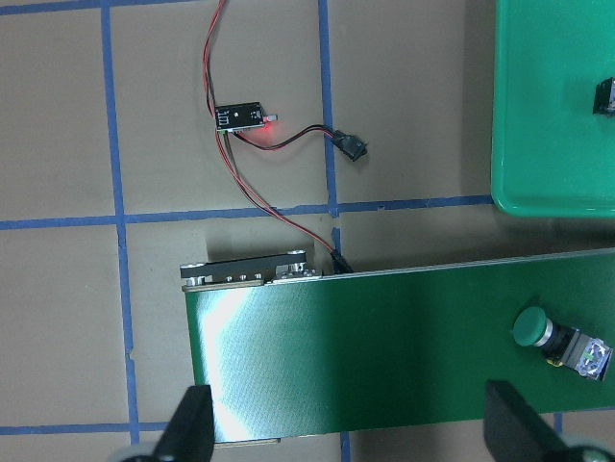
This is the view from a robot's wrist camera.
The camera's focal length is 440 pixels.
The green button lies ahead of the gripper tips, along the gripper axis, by 250mm.
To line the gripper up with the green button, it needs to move 194mm to the right.
